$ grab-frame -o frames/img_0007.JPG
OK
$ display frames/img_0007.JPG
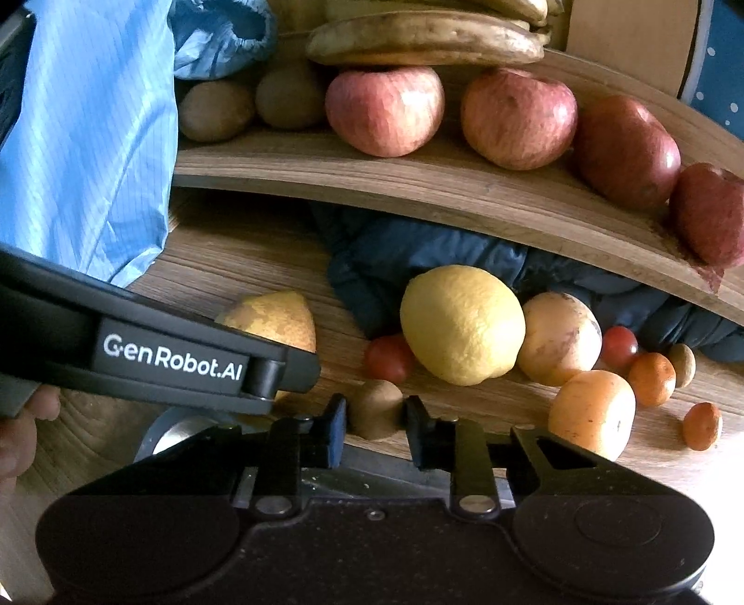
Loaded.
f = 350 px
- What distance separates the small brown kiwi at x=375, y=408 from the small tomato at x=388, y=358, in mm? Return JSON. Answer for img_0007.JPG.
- {"value_mm": 38}
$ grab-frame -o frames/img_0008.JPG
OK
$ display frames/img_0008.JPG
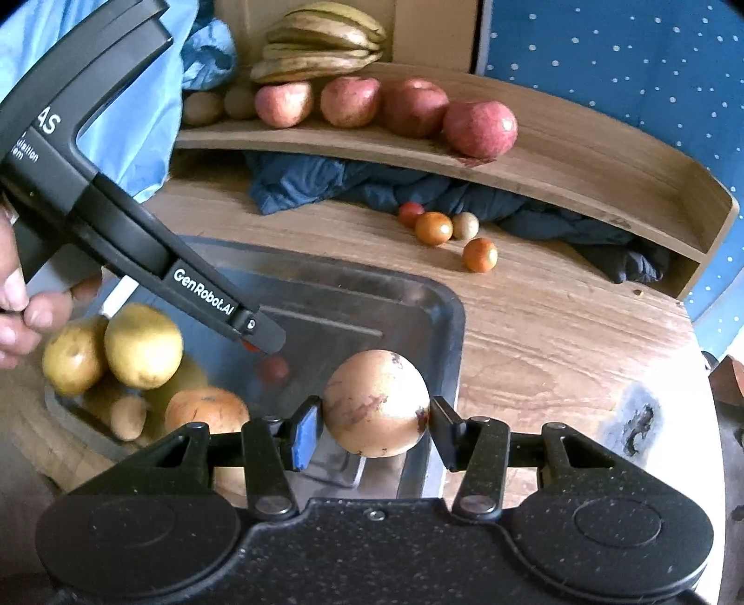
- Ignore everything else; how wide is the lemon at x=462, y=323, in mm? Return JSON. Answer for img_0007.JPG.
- {"value_mm": 56}
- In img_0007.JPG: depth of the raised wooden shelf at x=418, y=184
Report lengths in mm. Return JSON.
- {"value_mm": 167}
